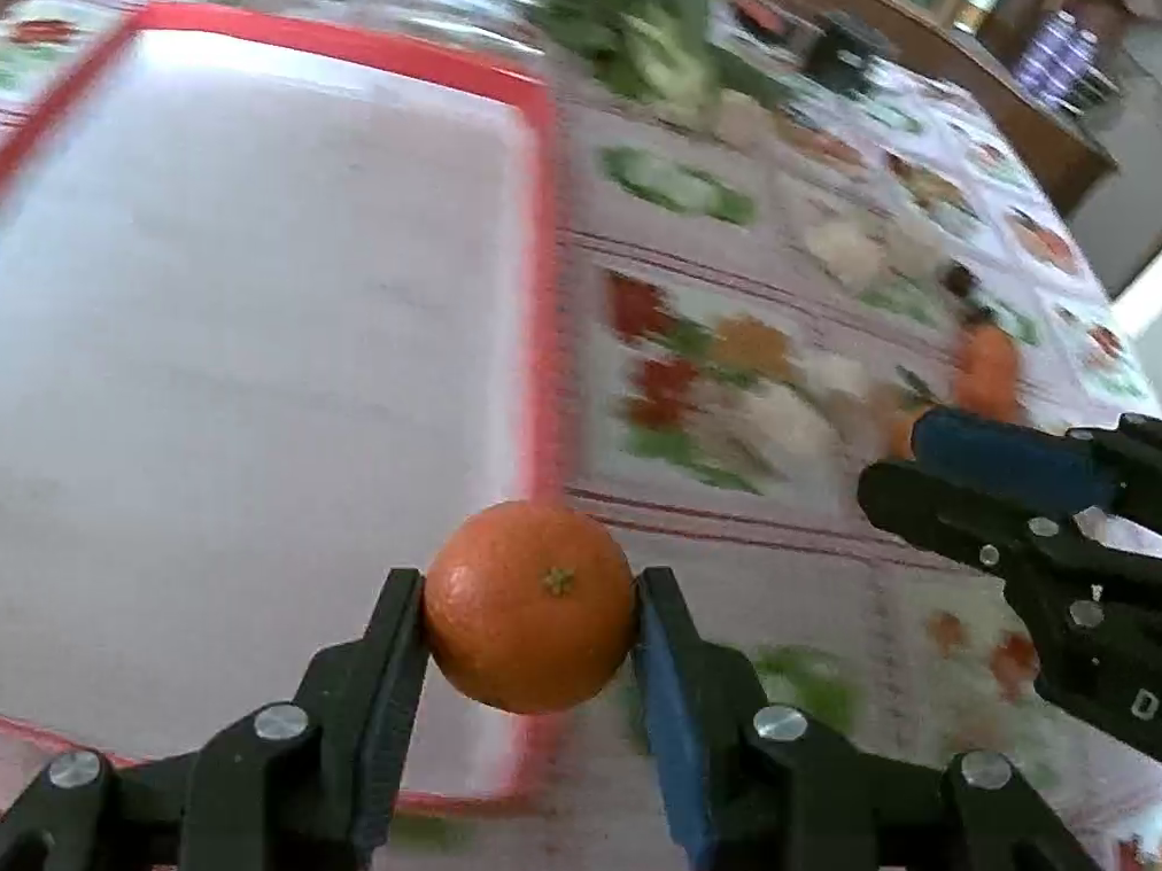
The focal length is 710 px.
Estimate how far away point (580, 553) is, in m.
0.108
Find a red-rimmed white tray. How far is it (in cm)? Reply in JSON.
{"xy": [208, 357], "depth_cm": 19.8}
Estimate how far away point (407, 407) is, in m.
0.210
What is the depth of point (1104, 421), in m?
0.352
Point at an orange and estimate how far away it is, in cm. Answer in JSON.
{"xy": [527, 596], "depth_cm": 10.3}
